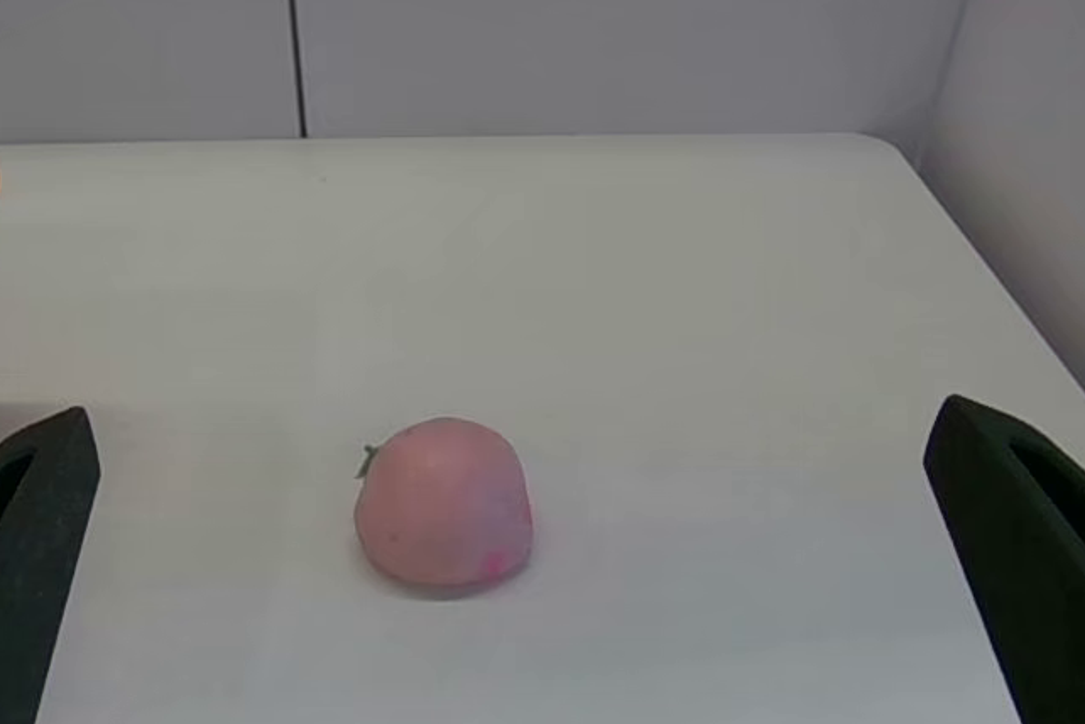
Prompt: Checking: how far is the peach at (443,506) from the table at (678,257)?
Response: 10.6 inches

Prompt: So which is further, the table at (678,257) or the peach at (443,506)?
Response: the table

Prompt: Is the peach at (443,506)'s width under 3 inches? Write 1 for yes and 0 for no.
Response: 1

